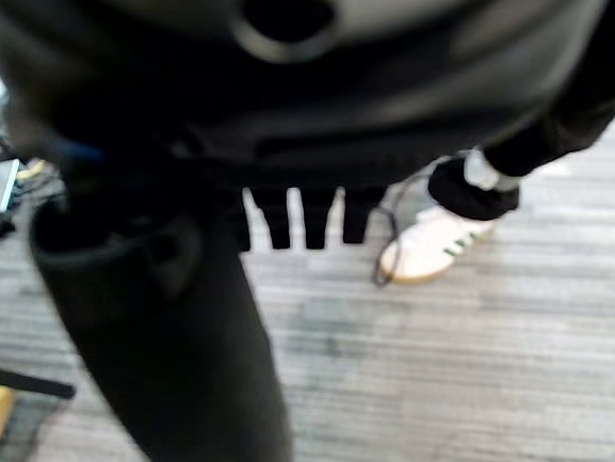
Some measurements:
Operator: The spot at pixel column 572, row 429: less than 200 mm from camera?
Options: No | Yes
Robot: No
Operator: Who is nearer to the camera, the spot at pixel column 523, row 202 or the spot at pixel column 175, row 370?
Options: the spot at pixel column 523, row 202 | the spot at pixel column 175, row 370
Robot: the spot at pixel column 175, row 370
Operator: Estimate how far from the lens the spot at pixel column 75, row 453 is.
Options: 503 mm | 940 mm | 269 mm
Robot: 503 mm
